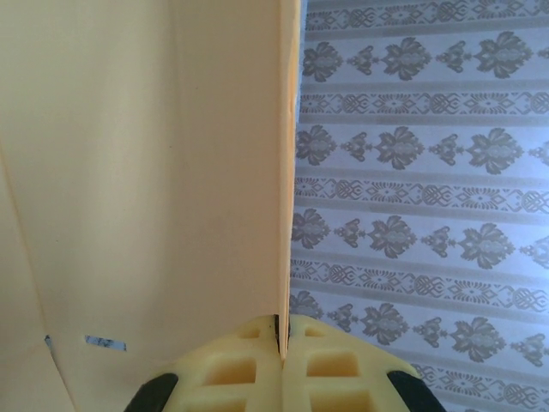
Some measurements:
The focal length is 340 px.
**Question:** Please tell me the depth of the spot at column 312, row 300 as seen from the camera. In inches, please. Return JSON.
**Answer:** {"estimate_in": 22.5}

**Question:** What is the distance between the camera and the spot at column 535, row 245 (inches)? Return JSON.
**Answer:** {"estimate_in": 18.8}

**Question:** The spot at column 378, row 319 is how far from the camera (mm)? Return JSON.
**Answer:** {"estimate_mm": 540}

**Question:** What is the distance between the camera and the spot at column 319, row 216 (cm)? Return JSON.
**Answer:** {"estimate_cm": 56.7}

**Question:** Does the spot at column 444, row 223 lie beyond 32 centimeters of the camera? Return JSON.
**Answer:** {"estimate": true}

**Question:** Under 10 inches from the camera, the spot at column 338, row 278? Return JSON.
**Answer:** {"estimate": false}

